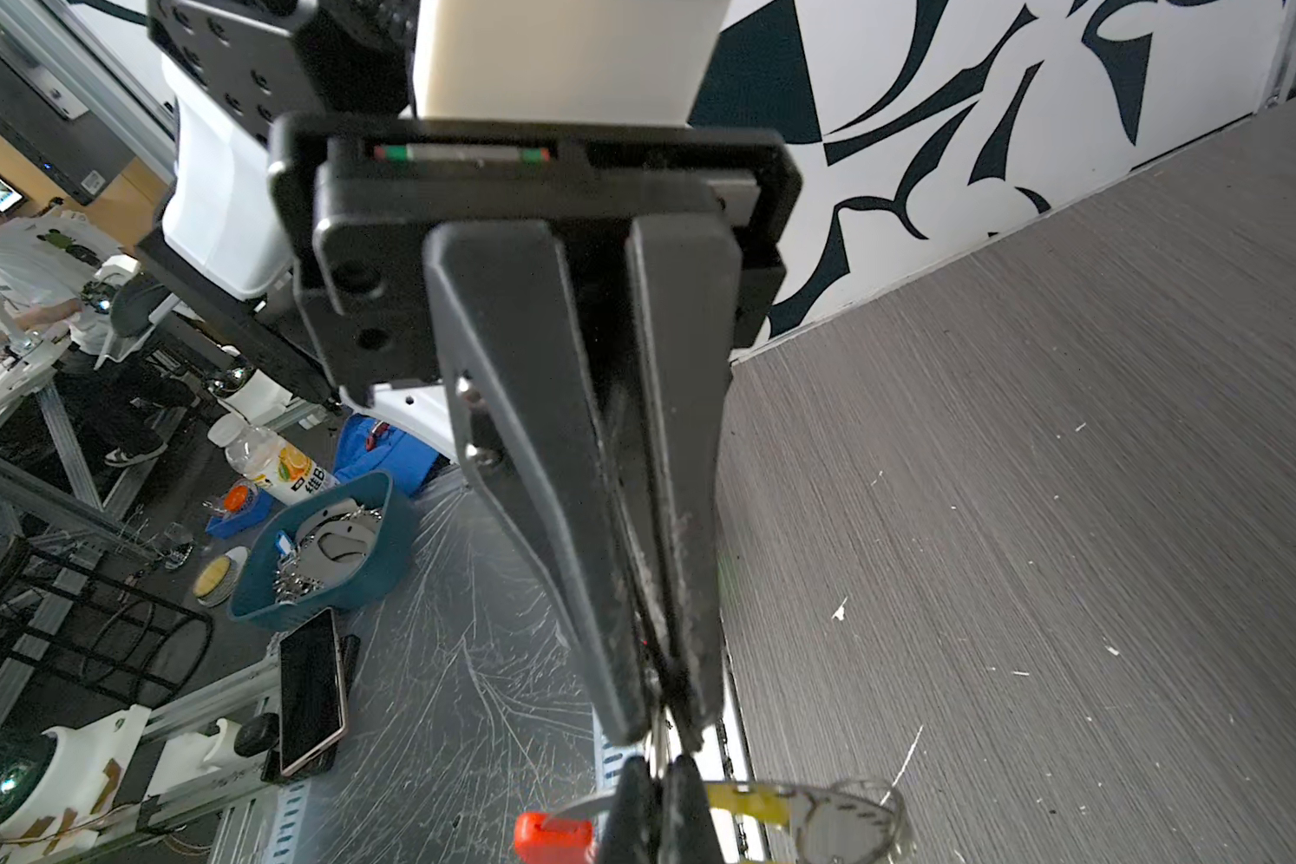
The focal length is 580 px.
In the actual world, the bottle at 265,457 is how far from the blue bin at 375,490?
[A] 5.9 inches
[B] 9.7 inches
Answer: A
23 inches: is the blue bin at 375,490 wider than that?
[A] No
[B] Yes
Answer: A
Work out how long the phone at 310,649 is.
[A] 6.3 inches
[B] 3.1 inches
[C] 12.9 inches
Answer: A
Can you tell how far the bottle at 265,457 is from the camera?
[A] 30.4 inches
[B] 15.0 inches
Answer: A
